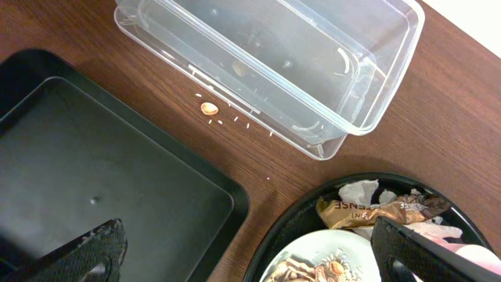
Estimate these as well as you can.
Prompt: Is the end effector positioned to the right of the plate located at (324,246)?
Response: nope

Prompt: which way from the gripper is the gold wrapper located at (341,215) in the image, left or right?
Response: right

Prompt: I need the gripper to get away from the plate located at (324,246). In the image, should it go down or up?
Response: up

Prompt: What camera-frame translation would place the shallow black tray located at (300,222) exactly where the plate located at (324,246) is (left/right, up/down, forward/back)? Measure in mm.
Response: 25mm right, then 24mm down, then 13mm back

Prompt: Does forward motion of 63mm put the gripper's fingertips on the far side of the point level with the gold wrapper located at (341,215)?
Response: nope

